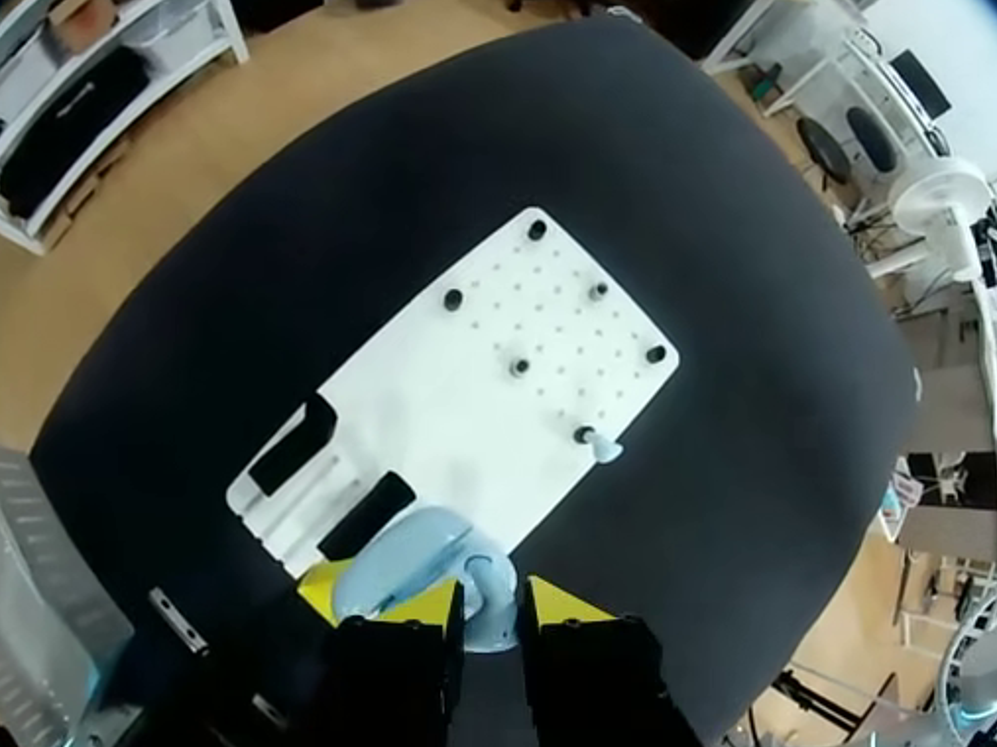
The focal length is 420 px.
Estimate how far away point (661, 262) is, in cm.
29.6
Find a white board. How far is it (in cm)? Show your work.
Location: (433, 407)
Opposite edges: (368, 342), (543, 517)
Span in the image = √((543 − 368)² + (517 − 342)²) = 247 px
Real span ≈ 15.8 cm
Depth = focal length × real span ÷ span in the image = 420 × 15.8 ÷ 247 = 26.9 cm
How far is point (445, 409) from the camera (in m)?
0.26
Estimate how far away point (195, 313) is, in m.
0.23
